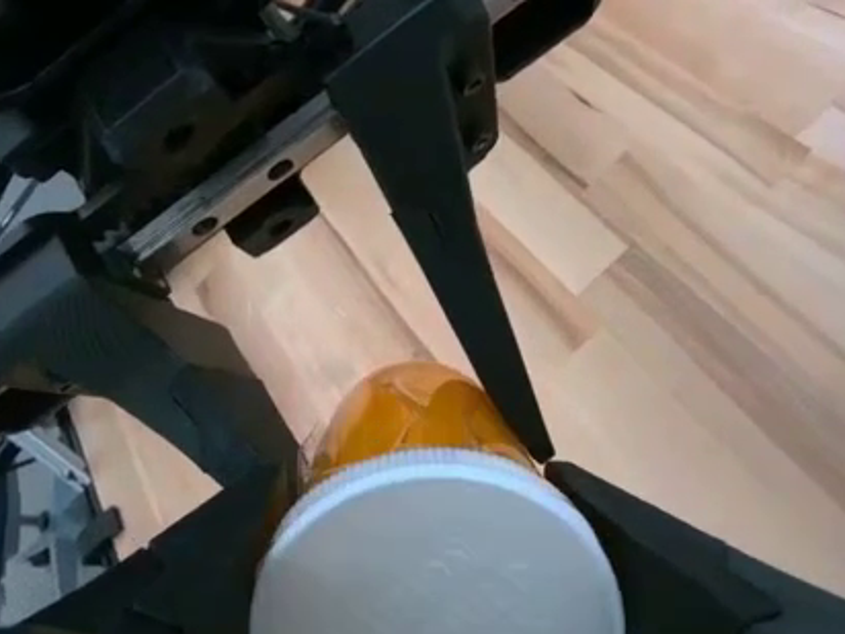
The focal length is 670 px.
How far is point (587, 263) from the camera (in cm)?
40.7
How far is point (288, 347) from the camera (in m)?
0.532
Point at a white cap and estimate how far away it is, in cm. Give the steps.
Pixel: (437, 616)
Opposite edges: (255, 593), (618, 593)
Span in pixels = 618 - 255 = 363 px
True span ≈ 4.1 cm
Distance = focal length · true span / span in pixels = 670 · 4.1 / 363 = 7.6 cm
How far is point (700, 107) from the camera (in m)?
0.390
